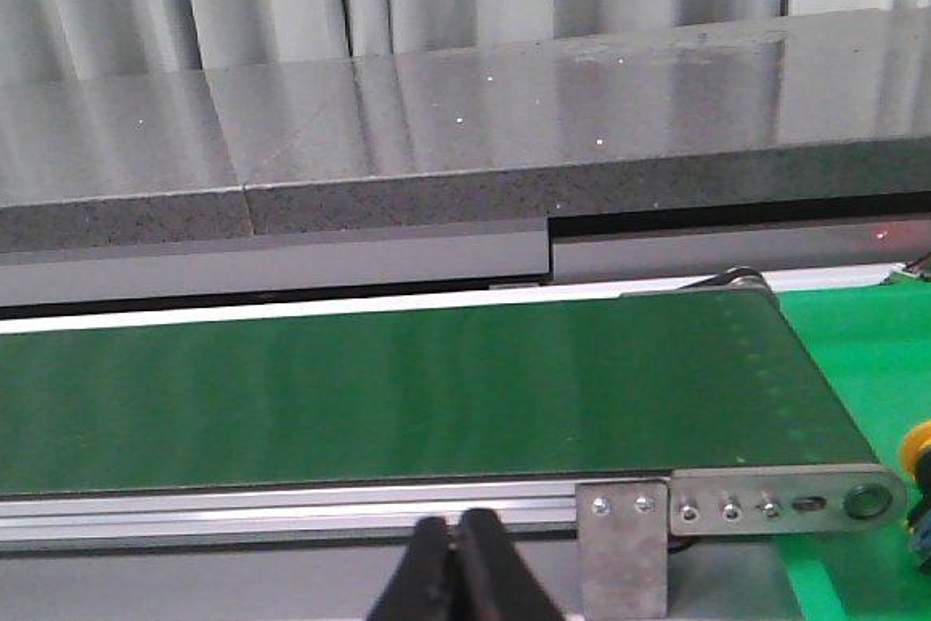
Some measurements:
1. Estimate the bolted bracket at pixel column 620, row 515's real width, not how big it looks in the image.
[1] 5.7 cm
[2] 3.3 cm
[2] 3.3 cm
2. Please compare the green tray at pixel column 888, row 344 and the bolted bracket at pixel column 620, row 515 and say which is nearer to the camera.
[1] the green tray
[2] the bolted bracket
[2] the bolted bracket
